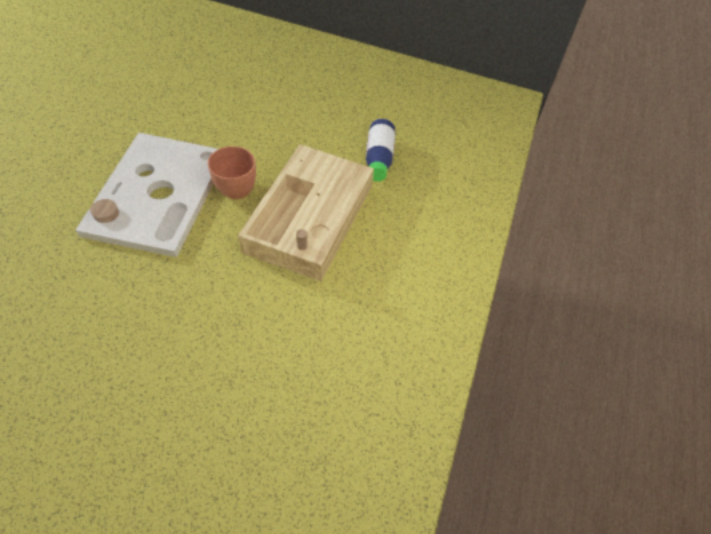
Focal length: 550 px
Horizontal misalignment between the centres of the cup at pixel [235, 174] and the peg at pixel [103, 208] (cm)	19.1 cm
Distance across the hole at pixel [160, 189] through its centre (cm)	4.0 cm
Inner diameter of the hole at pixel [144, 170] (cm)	2.9 cm
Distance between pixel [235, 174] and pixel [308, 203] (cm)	15.0 cm
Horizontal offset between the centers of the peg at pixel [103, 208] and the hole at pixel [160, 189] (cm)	8.5 cm
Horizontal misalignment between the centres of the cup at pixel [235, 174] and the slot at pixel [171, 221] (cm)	11.6 cm
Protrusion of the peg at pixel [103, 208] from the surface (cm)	1.2 cm
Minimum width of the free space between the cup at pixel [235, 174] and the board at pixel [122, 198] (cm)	1.0 cm
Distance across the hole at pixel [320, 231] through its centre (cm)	2.7 cm
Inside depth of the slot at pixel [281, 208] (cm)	3.5 cm
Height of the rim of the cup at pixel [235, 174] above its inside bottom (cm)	5.0 cm
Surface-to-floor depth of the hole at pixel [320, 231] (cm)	0.4 cm
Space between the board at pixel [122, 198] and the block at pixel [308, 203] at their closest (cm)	8.6 cm
